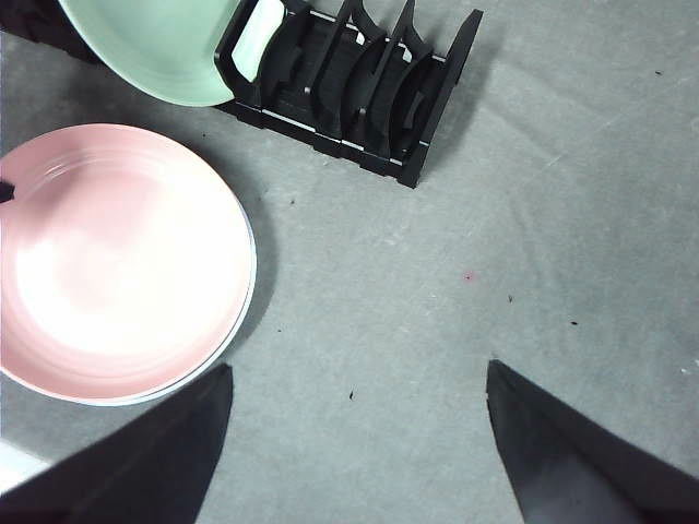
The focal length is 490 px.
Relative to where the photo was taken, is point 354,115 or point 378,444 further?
point 354,115

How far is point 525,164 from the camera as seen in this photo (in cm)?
42.4

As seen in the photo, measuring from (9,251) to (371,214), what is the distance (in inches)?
11.20

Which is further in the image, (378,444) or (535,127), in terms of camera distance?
(535,127)

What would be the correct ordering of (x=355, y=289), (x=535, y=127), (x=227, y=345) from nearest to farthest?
(x=227, y=345) → (x=355, y=289) → (x=535, y=127)

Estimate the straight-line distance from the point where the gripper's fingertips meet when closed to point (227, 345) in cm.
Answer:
26.6

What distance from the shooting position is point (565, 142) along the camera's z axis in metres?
0.43

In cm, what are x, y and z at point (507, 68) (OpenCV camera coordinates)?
(13.4, -17.3, 44.4)

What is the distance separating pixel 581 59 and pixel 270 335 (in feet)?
1.21

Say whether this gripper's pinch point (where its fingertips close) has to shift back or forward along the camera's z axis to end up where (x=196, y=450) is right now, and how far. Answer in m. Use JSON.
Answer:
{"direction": "back", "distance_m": 0.023}

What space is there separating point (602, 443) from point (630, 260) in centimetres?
37.5

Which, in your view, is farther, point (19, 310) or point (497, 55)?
point (497, 55)

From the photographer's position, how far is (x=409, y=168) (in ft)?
1.26

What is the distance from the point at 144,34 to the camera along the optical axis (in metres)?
0.36

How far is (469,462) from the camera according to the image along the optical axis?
370mm

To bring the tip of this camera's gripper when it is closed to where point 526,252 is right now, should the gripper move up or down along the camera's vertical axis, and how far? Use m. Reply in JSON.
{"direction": "up", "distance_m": 0.036}

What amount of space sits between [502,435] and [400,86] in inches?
13.71

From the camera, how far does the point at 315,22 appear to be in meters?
0.43

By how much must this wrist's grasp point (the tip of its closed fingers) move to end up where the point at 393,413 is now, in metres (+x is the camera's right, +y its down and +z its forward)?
(0.026, 0.087, 0.254)

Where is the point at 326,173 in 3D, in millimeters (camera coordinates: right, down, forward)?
(-27, -75, 419)

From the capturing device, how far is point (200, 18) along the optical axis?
395mm

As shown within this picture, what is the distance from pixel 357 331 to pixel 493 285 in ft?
0.38

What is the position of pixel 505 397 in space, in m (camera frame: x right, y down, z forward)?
(0.031, 0.030, 0.106)

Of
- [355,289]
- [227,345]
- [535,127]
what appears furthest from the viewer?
[535,127]

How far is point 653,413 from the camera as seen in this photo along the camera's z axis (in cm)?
38.1

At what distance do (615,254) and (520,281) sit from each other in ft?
0.27

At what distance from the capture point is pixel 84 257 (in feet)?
1.29
